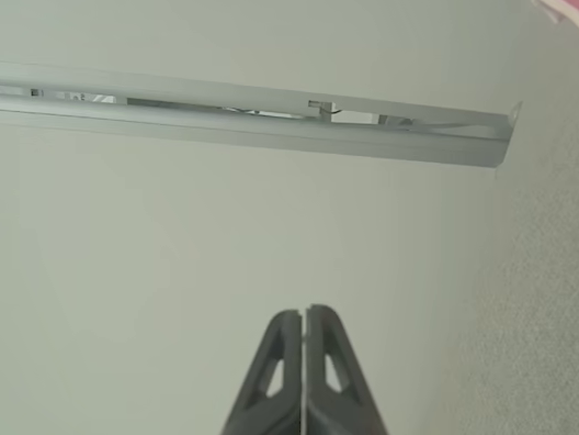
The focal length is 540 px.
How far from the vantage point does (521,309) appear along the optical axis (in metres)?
0.316

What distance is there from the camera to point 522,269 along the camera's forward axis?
1.059ft

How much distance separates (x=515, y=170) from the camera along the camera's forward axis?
0.352 meters

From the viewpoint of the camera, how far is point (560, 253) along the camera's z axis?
0.896 feet

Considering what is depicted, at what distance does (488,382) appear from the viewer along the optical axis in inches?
14.09

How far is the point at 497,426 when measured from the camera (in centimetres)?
33.6

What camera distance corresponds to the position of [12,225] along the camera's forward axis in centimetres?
61.7

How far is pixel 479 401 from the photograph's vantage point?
0.373 m
